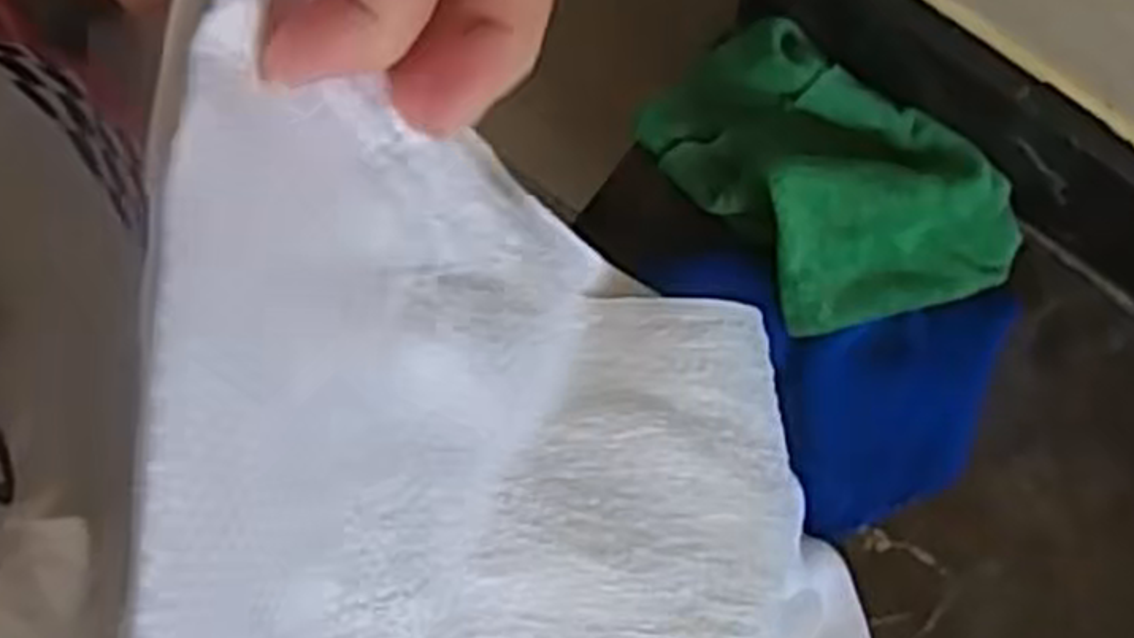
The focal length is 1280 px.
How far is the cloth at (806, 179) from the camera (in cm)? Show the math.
Edge pixels: (723, 38), (939, 308)
Actual span ≈ 14.5 cm
Span in pixels = √((939 - 723)² + (308 - 38)²) = 346 px
Depth = focal length × actual span / span in pixels = 1280 × 14.5 / 346 = 53.6 cm
